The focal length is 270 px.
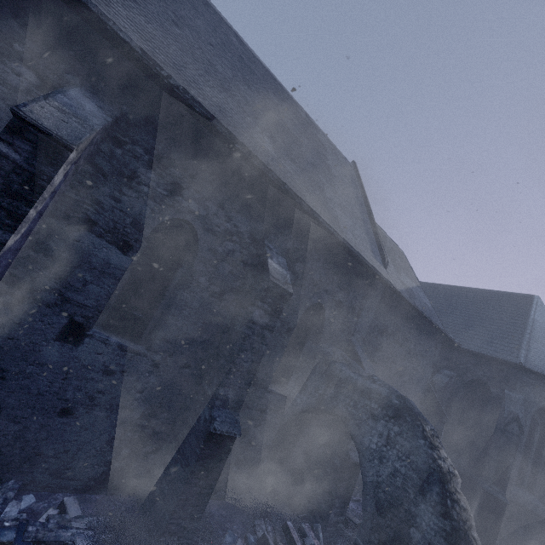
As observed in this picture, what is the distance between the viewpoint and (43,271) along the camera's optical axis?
4398mm

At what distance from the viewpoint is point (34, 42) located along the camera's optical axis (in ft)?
13.6

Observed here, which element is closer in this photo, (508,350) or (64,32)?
(64,32)

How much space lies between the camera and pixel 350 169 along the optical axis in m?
13.2

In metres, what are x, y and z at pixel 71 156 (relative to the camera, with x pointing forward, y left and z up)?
(3.62, 2.68, 1.54)

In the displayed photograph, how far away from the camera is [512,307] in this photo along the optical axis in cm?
1515

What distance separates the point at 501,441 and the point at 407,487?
31.5 feet

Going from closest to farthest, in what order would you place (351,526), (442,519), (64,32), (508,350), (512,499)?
(442,519), (64,32), (351,526), (512,499), (508,350)

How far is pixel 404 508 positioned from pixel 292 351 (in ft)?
13.4

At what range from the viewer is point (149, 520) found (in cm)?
475

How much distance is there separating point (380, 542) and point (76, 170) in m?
7.69

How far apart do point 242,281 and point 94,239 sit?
2.98 m

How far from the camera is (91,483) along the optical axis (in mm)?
5000

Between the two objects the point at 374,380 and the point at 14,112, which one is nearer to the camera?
the point at 14,112

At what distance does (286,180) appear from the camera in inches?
268

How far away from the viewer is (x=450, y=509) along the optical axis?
404 centimetres

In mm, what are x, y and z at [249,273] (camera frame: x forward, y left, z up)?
(6246, 537, -29)

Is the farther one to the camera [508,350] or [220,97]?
[508,350]

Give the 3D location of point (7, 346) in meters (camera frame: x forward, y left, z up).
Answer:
(4.23, 4.11, -1.14)

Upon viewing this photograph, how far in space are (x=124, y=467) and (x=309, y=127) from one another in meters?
12.3

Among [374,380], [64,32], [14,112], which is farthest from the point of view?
[374,380]

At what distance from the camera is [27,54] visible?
4.11 m

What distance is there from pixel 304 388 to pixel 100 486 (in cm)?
471
